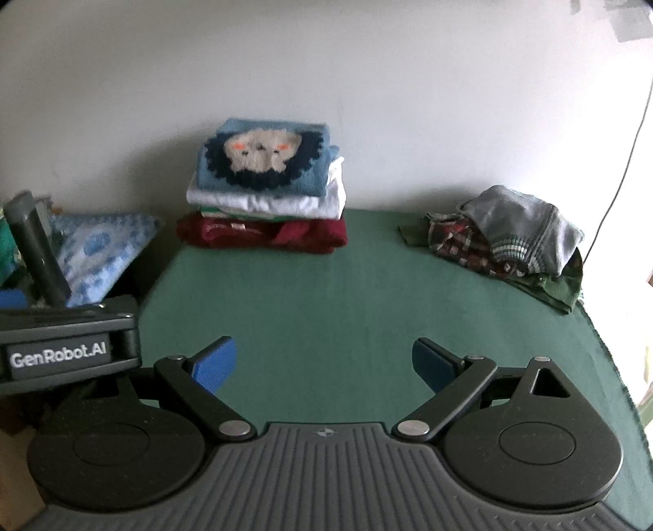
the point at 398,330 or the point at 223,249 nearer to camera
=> point at 398,330
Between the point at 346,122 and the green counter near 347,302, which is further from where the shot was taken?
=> point at 346,122
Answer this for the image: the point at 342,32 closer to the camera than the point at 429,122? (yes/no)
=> yes
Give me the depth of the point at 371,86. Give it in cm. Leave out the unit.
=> 47.9
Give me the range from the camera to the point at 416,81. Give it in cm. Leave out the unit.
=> 46.5
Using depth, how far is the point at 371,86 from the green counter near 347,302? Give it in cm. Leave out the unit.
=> 38.9
